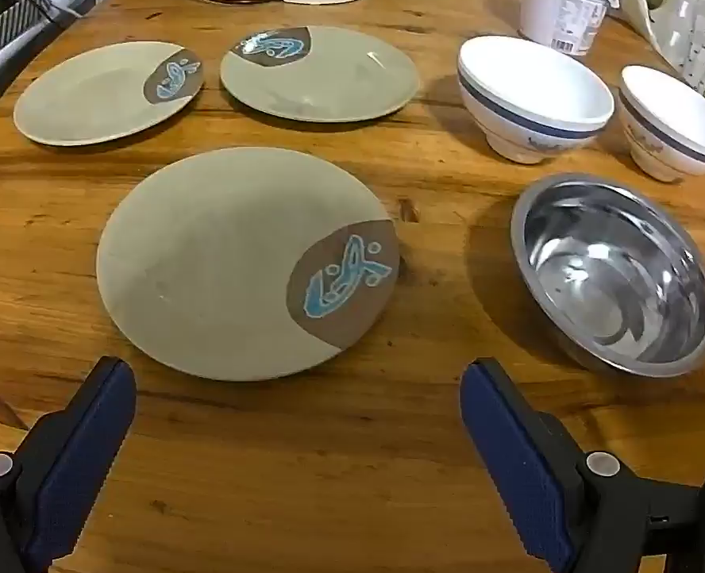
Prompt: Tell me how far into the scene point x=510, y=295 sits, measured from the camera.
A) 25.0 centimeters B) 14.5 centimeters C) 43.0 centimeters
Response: A

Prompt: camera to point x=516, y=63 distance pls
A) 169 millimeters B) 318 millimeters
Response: B

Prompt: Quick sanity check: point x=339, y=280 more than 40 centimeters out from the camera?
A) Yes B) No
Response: B

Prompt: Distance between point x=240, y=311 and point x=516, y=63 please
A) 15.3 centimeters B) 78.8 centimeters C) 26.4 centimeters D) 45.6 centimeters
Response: C

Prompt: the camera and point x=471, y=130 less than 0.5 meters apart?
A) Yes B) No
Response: A

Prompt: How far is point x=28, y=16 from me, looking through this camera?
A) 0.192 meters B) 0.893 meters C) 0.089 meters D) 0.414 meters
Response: D

